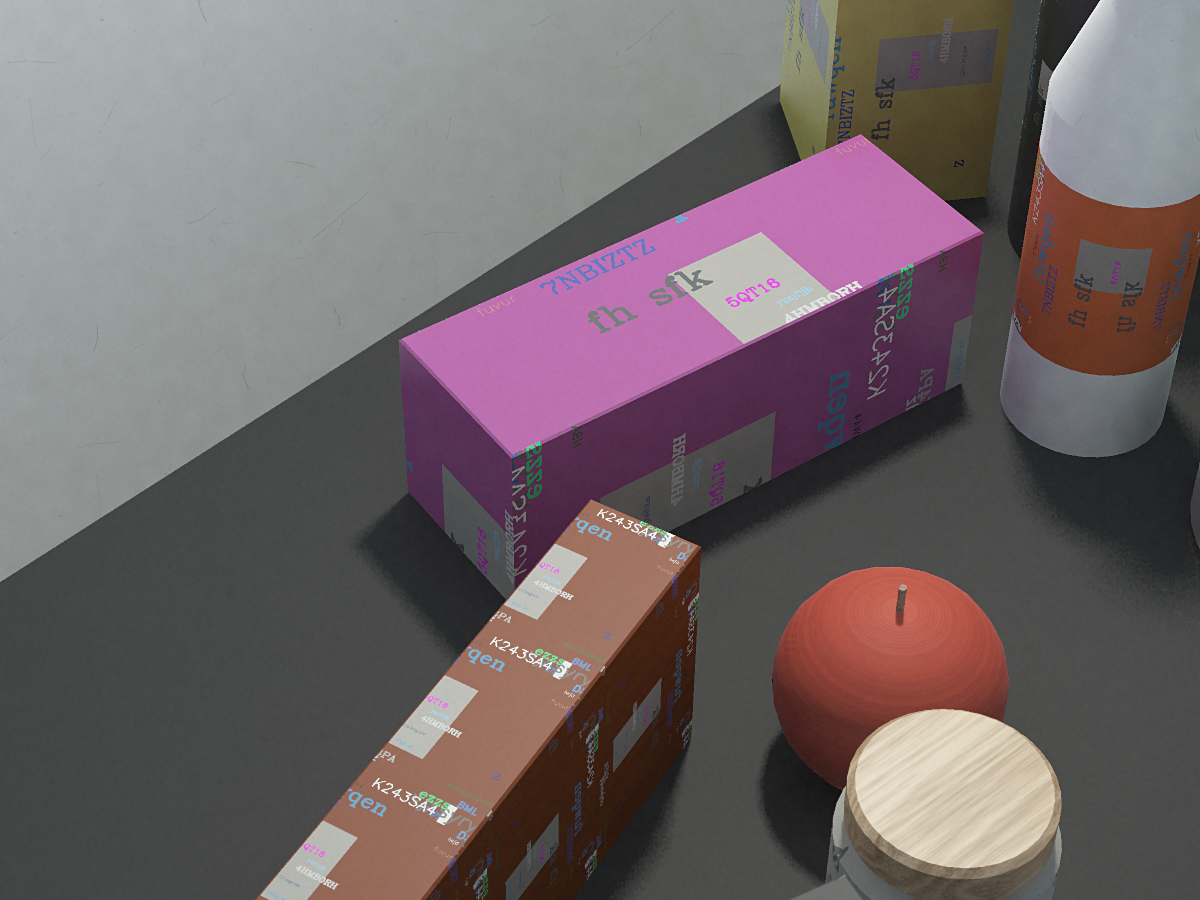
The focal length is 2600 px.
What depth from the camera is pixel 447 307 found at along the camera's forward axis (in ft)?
3.243

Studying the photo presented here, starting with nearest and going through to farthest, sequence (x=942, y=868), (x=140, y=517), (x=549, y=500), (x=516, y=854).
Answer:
(x=942, y=868) → (x=516, y=854) → (x=549, y=500) → (x=140, y=517)

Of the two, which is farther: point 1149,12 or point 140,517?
point 140,517

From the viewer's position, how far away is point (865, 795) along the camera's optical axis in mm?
669

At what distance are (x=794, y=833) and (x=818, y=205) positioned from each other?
0.232m

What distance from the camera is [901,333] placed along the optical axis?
36.09 inches

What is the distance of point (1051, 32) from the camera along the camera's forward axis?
941 mm

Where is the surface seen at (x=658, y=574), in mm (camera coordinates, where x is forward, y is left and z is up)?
(767, -17, -37)

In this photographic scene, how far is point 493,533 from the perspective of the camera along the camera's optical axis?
0.866m

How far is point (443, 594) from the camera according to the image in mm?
883

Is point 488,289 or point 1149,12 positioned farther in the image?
point 488,289

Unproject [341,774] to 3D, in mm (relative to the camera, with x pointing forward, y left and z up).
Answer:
(828, 82, -103)

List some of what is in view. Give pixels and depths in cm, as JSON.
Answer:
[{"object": "box", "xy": [690, 358], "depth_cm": 86.1}]

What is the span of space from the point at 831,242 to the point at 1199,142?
0.133m

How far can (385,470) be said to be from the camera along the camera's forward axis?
3.037 ft

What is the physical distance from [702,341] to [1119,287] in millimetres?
143

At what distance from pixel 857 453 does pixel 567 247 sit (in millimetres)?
155

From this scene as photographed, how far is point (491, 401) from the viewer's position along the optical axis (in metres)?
0.845
